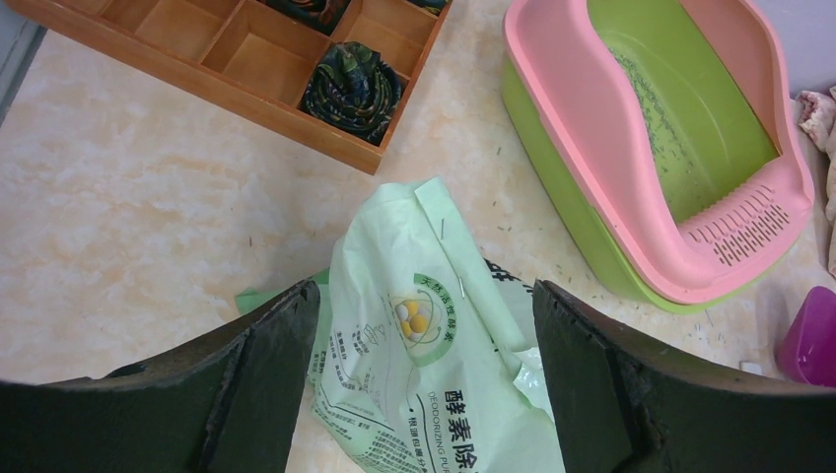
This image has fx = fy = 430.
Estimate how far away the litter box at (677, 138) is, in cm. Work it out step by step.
Physical size ≈ 27.4 cm
Endpoints: (538, 171), (790, 112)
Size in pixels = √((790 - 538)² + (171 - 112)²) = 259 px
Depth = focal length × physical size / size in pixels = 430 × 27.4 / 259 = 45.5 cm
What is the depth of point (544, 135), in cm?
42.6
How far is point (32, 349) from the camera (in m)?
0.32
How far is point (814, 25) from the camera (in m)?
0.57
